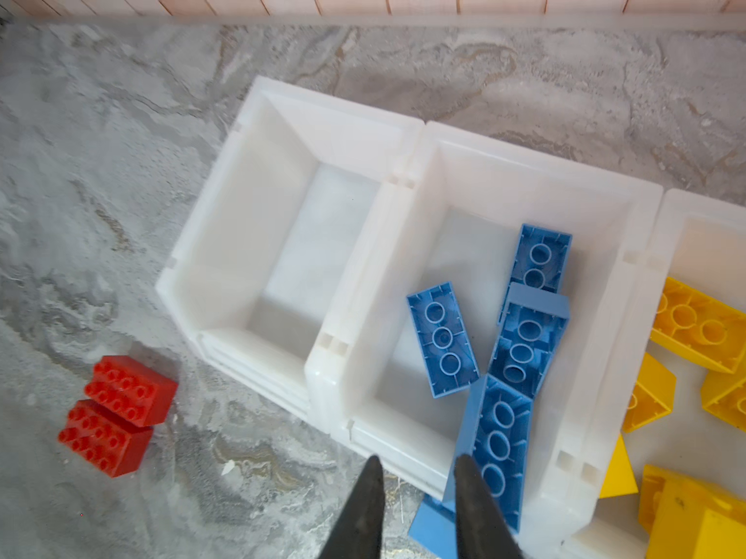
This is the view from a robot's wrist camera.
Input: Please work out how wide the blue lego at (445,346) is. [cm] Number only.
Output: 3.1
Input: I'm curious how long the red lego at (106,439) is. [cm] Number only.
Output: 6.8
